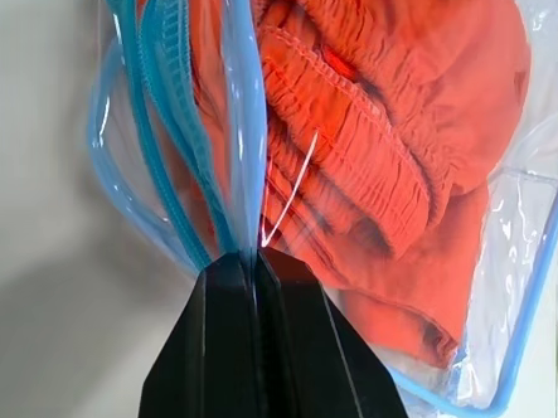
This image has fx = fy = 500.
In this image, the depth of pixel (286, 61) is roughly 12.1 centimeters.
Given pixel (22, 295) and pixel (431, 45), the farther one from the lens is pixel (431, 45).
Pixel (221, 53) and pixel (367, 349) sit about 6.2 centimeters from each other.
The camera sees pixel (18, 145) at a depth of 12.5 centimeters.
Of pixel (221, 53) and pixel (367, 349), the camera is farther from pixel (221, 53).
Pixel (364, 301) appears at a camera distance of 14.8 centimeters.
